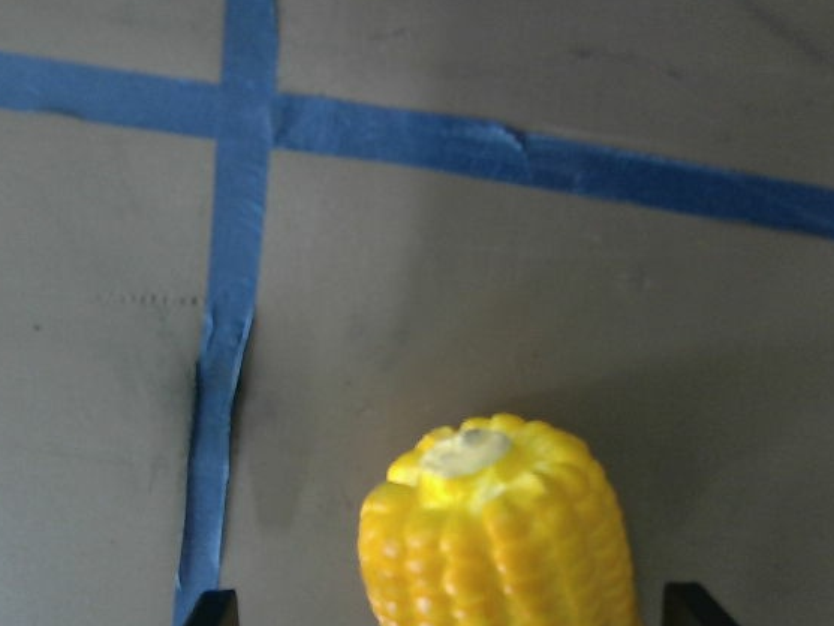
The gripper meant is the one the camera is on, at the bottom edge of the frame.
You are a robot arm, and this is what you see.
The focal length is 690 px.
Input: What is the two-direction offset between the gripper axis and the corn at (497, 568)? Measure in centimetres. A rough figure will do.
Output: 1cm right / 3cm up.
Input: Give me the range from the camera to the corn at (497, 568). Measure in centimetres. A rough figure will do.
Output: 11cm.
